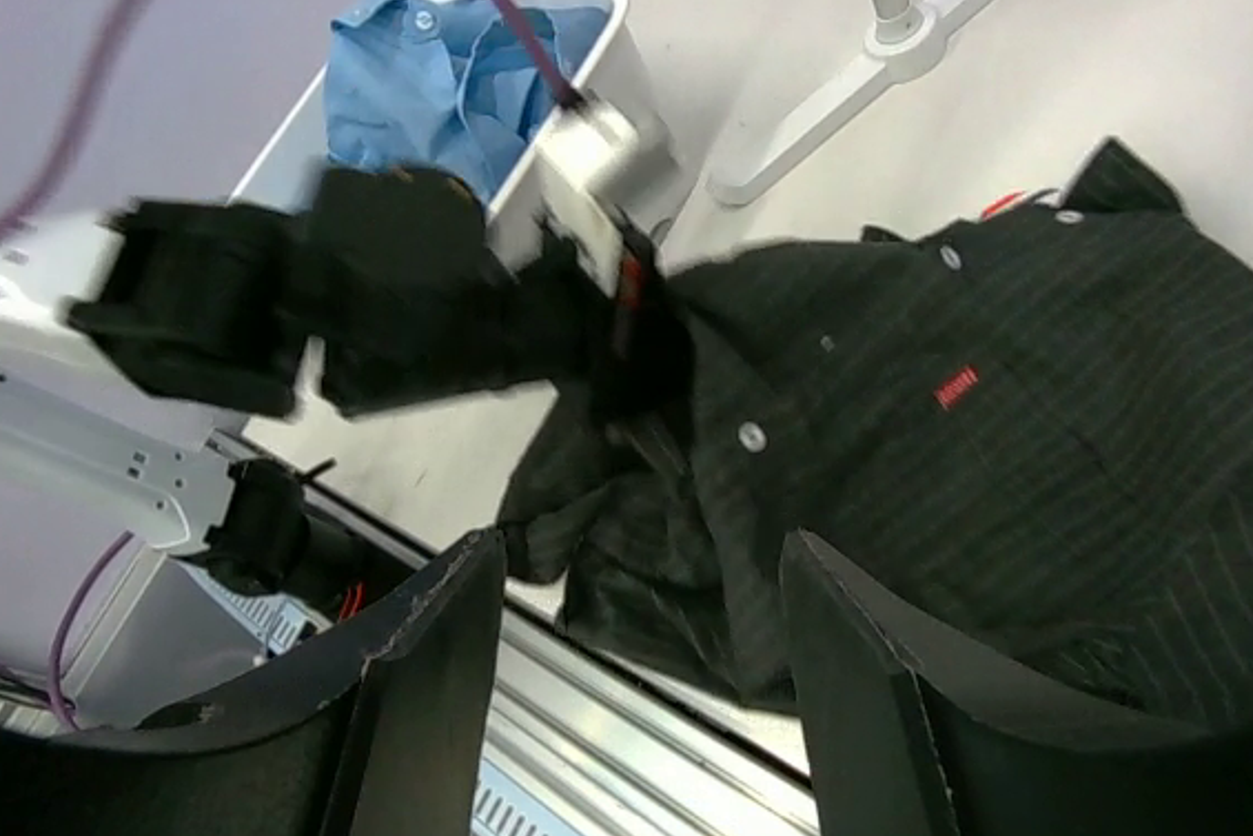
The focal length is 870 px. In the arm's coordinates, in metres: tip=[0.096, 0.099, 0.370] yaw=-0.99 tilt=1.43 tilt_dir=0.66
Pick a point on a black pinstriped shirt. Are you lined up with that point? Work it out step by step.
Black pinstriped shirt: pixel (1052, 415)
Going straight down, the gripper lands at: (1007, 805)
Error right in the picture ~ 0.066 m
Error up in the picture ~ 0.175 m
Picture right, in the arm's axes = (cos(yaw), sin(yaw)) = (cos(-0.99), sin(-0.99)) = (0.549, -0.836)
Picture up, in the arm's axes = (-sin(yaw), cos(yaw)) = (0.836, 0.549)
Move = error right * picture right + error up * picture up = 0.066 * (0.549, -0.836) + 0.175 * (0.836, 0.549) = (0.183, 0.041) m
Target = tip + move = (0.096, 0.099) + (0.183, 0.041) = (0.279, 0.140) m
Distance to move = sqrt(0.183**2 + 0.041**2) = 0.188 m
Lined up (within 0.02 m)? 0.188 >= 0.02, so no
